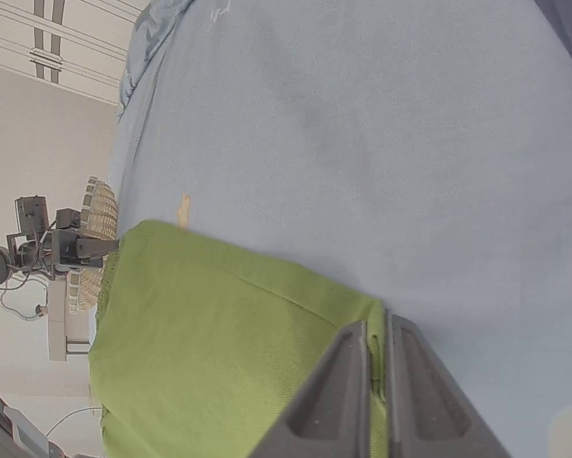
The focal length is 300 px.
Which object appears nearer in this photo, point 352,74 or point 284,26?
point 352,74

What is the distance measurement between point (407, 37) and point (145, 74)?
0.929 m

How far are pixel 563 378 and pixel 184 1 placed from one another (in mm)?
765

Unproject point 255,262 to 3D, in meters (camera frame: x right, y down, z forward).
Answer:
(-0.015, 0.017, 0.155)

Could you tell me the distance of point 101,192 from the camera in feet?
1.852

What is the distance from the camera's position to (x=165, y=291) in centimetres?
24.2

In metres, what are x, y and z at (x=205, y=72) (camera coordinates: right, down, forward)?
(-0.095, -0.164, 0.303)

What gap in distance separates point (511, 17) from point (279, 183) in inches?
5.10

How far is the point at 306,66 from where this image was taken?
0.499 feet

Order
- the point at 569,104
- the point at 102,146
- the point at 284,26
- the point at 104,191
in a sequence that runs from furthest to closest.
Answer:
the point at 102,146 → the point at 104,191 → the point at 284,26 → the point at 569,104

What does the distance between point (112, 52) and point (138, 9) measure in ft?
1.521

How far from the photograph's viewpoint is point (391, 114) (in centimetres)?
10.4

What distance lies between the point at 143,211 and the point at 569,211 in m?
0.466

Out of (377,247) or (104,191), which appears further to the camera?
(104,191)

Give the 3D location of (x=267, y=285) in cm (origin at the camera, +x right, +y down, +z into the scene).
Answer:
(-0.9, 2.5, 13.9)

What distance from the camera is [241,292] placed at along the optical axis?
0.155 m

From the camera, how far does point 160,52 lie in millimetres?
662

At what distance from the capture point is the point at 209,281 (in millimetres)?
186

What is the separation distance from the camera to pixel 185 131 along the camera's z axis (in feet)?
1.040

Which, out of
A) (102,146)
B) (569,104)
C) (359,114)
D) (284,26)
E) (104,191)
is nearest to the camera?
(569,104)

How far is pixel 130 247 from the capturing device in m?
0.375

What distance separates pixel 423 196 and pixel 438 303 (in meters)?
0.035

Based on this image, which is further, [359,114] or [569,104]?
[359,114]
